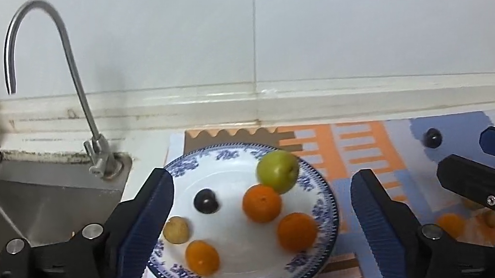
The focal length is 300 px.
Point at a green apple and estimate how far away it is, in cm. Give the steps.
Location: (278, 172)
Edges: (260, 159), (297, 180)
Size in pixels = √((297 - 260)² + (180 - 159)²) = 43 px
Real size ≈ 4.8 cm
Distance from the camera = focal length · real size / size in pixels = 300 · 4.8 / 43 = 33.5 cm
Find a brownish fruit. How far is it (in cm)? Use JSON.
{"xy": [175, 230], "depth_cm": 26.4}
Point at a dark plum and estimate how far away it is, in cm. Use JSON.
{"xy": [205, 199], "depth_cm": 29.7}
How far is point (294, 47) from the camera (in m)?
0.412
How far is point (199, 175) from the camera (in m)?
0.348
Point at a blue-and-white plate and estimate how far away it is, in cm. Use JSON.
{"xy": [316, 197], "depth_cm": 31.3}
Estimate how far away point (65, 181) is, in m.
0.353
